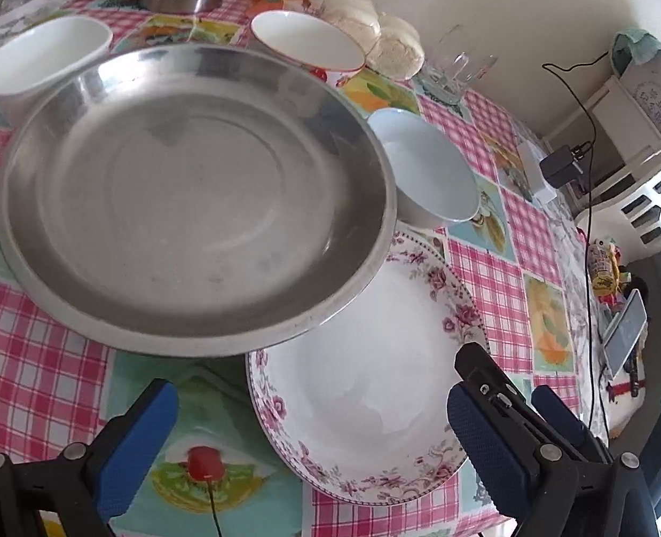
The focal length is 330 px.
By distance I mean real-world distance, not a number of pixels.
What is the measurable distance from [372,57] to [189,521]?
1.632 feet

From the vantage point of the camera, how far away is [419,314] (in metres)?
0.243

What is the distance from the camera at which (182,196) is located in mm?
174

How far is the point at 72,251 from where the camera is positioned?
0.429 ft

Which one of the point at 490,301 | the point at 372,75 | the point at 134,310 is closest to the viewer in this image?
the point at 134,310

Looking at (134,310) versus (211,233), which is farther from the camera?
(211,233)

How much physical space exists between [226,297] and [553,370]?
37.0 cm

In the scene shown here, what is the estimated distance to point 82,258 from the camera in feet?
0.433

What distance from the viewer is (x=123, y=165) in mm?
165

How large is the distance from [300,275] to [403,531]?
0.189m

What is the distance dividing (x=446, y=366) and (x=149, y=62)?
322 mm

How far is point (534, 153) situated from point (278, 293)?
21.37 inches

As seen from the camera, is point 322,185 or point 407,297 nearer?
point 322,185

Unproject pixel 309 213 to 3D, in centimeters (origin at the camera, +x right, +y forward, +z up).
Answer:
(-1.3, 20.6, 3.5)

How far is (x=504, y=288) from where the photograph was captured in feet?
1.041

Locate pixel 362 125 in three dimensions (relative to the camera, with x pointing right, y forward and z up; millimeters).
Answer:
(24, 218, 102)

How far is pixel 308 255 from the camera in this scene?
191 mm

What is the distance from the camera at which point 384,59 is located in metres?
0.367

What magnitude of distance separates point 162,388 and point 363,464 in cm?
14.3

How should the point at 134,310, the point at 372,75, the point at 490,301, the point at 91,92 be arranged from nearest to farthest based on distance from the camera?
the point at 134,310 < the point at 91,92 < the point at 490,301 < the point at 372,75

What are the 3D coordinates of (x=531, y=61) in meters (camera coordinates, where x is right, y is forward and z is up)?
(0.441, 0.505, 0.451)

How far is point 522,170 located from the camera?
0.485 meters
